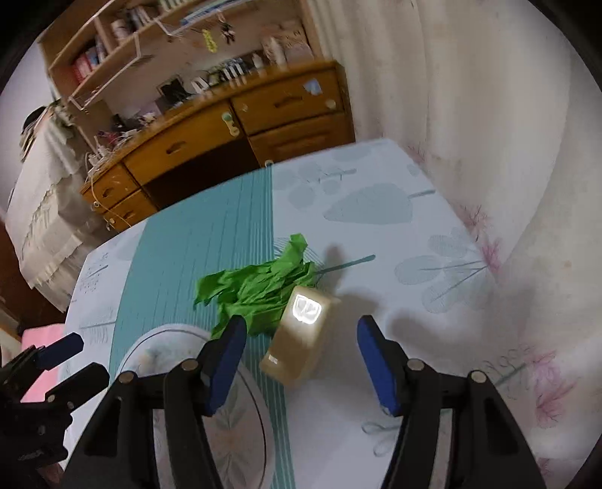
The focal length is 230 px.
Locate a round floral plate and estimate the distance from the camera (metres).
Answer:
[180, 338], 0.181 metres

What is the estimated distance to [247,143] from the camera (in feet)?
2.26

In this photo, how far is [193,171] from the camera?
732mm

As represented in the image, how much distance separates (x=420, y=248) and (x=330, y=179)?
12.7cm

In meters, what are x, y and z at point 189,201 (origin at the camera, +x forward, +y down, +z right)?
(0.307, -0.086, -0.168)

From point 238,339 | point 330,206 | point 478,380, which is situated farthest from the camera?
point 330,206

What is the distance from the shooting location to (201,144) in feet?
2.14

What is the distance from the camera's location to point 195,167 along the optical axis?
720 mm

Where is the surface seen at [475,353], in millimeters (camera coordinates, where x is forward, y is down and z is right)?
(116, 65, 118)

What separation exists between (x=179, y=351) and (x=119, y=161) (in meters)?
0.86

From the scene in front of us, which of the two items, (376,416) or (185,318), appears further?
(185,318)

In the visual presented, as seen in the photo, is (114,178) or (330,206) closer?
(330,206)

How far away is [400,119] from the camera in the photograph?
0.33 metres

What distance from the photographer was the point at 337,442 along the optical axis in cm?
11.1

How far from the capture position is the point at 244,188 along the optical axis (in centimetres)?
28.2

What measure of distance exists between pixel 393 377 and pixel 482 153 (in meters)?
0.24

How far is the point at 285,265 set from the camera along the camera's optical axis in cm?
14.9

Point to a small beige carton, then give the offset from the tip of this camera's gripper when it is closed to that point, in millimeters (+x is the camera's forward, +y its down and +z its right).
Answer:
(301,334), offset (-8, 5, -2)

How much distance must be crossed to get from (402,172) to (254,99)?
0.57 m
